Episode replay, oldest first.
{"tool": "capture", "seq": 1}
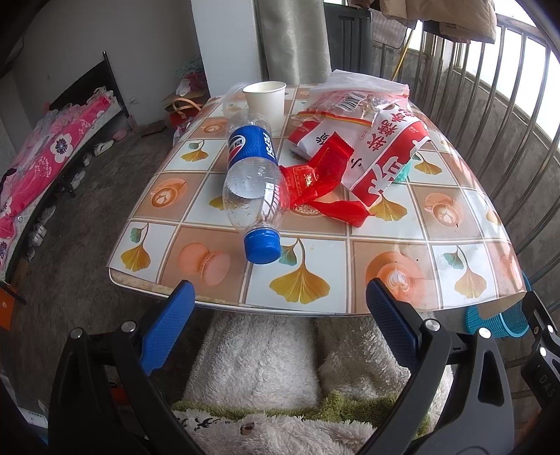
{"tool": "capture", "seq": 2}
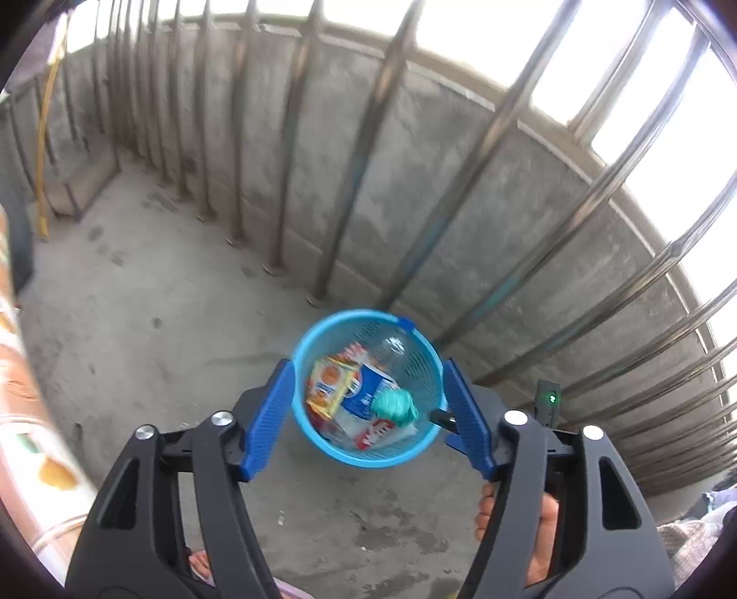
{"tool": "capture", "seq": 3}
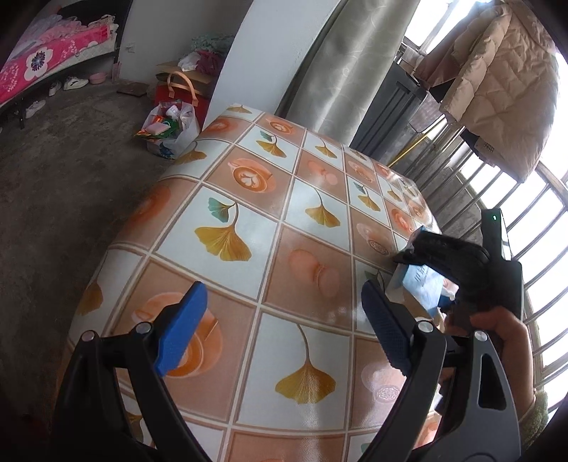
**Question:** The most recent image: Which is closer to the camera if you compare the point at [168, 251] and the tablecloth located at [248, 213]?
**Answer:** The point at [168, 251].

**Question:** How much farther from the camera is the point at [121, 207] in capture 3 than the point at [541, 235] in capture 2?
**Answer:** 18.1 centimetres.

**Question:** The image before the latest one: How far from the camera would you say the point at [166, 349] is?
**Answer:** 52.0 centimetres.

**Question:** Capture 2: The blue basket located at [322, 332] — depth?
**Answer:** 44.6 centimetres.

